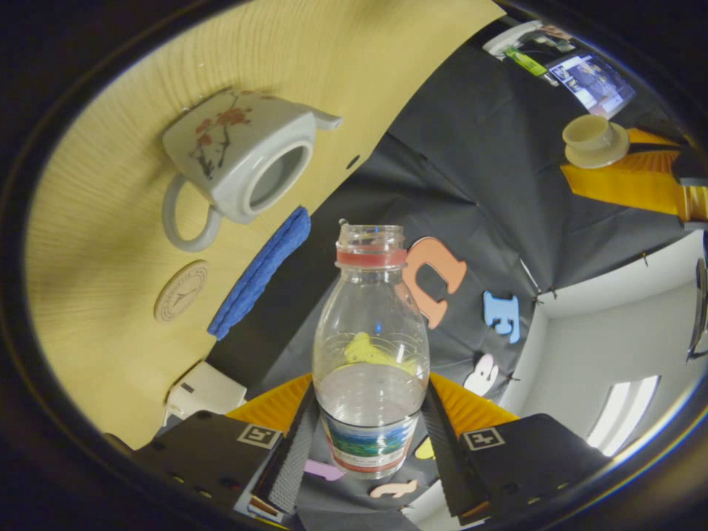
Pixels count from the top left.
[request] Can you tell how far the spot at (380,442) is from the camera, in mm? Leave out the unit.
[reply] 93
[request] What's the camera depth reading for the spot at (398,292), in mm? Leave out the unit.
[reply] 105
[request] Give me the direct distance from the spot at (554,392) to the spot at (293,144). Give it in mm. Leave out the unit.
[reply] 3303
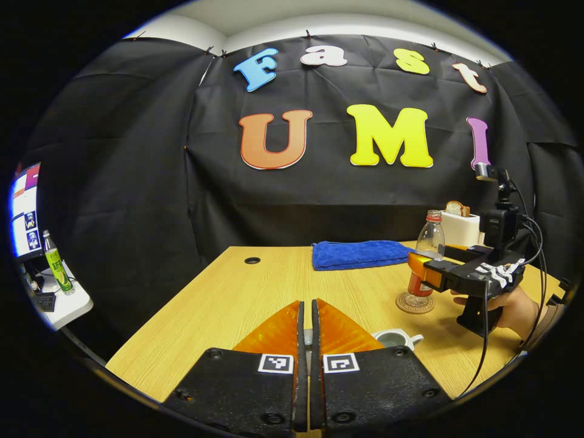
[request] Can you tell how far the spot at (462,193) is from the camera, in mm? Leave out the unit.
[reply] 571
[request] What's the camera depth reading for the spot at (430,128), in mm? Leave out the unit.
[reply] 561
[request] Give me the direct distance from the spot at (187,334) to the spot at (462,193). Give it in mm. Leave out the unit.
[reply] 1018
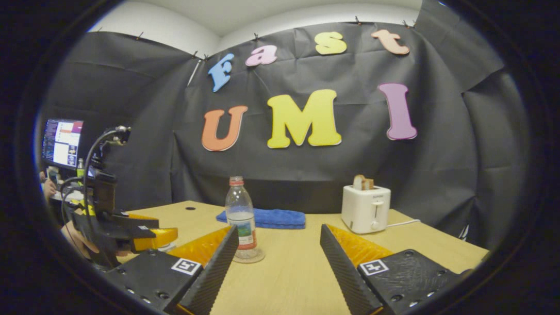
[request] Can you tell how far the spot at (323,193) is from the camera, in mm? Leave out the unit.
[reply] 728
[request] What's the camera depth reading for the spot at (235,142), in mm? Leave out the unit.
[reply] 941
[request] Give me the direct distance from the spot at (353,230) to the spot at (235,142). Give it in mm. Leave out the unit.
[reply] 790
